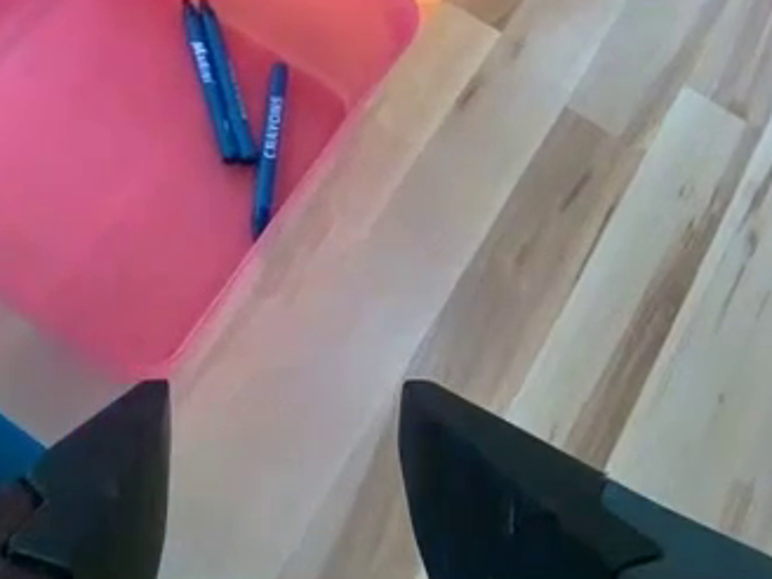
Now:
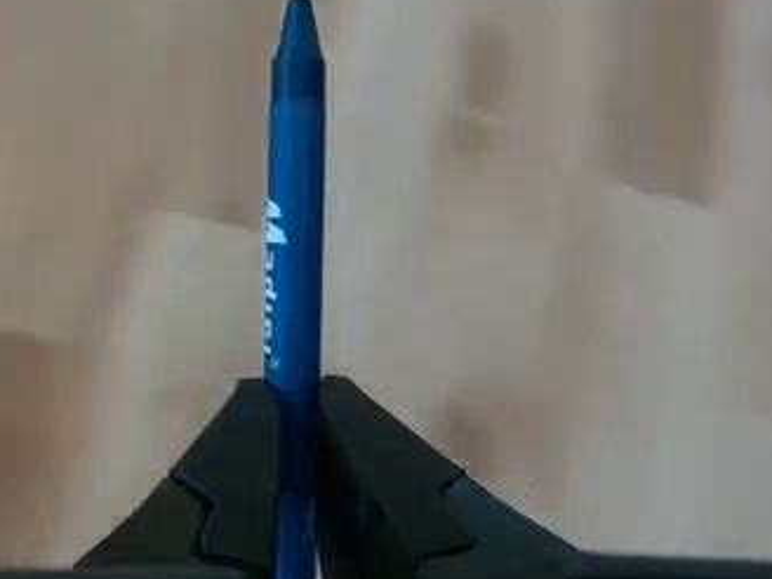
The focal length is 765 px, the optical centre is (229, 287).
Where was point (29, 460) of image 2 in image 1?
[586, 190]
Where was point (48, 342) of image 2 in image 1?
[609, 131]
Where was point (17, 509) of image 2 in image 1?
[574, 214]
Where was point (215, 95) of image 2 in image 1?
[734, 38]
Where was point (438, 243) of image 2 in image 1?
out of view
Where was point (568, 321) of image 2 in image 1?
out of view
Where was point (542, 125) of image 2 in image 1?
out of view
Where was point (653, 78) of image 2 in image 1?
out of view
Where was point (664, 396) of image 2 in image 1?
out of view
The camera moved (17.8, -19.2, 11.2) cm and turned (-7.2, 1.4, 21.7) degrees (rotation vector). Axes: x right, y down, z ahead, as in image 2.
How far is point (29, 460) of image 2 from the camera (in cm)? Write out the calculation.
Match in image 1: (586, 190)
Lens distortion: small
Without the rotation = (586, 190) rotated by (7.2, -1.4, -21.7) degrees = (495, -32)
Disparity in y = -32 - 460 = -492 px
Pixels from centre = -32 - 287 = -319 px
Depth = (focal length · move down - pixels from centre · move ahead) / disparity = (765 · (-19.2) - (-319) · 11.2) / (-492) = (-14688 - (-3572.8)) / (-492) = -11115.2 / (-492) = 22.6 cm
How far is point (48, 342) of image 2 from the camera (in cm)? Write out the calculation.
Match in image 1: (609, 131)
Lens distortion: small
Without the rotation = (609, 131) rotated by (7.2, -1.4, -21.7) degrees = (498, -101)
Disparity in x = 498 - 48 = 450 px
Pixels from centre = 498 - 229 = 269 px
Depth = (focal length · move right - pixels from centre · move ahead) / disparity = (765 · 17.8 - 269 · 11.2) / 450 = (13617 - 3012.8) / 450 = 10604.2 / 450 = 23.6 cm
